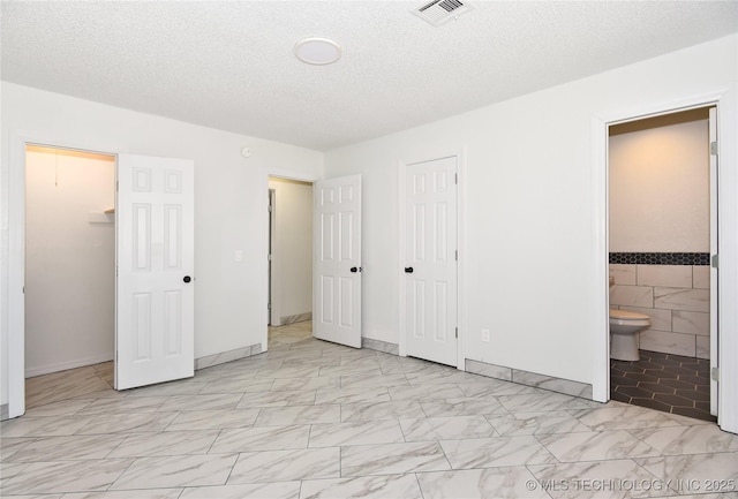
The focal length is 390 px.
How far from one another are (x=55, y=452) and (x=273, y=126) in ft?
10.6

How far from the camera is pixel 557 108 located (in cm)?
318

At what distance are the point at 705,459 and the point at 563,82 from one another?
8.92 ft

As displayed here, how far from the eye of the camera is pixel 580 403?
296 cm

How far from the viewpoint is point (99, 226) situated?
4.33 meters

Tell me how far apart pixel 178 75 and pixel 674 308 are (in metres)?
5.47

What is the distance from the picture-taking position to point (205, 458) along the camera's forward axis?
7.48 feet

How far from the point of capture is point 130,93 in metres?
3.21

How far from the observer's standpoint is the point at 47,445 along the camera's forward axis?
246 cm

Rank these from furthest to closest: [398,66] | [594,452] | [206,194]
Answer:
[206,194]
[398,66]
[594,452]

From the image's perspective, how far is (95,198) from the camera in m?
4.30

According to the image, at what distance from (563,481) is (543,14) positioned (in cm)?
254

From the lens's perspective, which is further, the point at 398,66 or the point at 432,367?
the point at 432,367

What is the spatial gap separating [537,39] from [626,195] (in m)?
3.13

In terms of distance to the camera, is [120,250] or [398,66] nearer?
[398,66]

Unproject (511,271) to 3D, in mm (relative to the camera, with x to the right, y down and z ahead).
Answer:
(1282, 197, 3467)

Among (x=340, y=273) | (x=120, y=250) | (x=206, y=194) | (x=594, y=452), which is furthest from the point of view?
(x=340, y=273)

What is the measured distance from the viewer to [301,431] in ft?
8.51

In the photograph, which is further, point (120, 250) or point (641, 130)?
point (641, 130)

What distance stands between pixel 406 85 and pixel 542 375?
8.78 ft

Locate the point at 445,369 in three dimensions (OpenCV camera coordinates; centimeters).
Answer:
(77, 120, 385)

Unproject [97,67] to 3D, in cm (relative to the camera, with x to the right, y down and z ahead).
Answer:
(-194, -130, 276)

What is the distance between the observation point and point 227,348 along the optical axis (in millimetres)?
4270
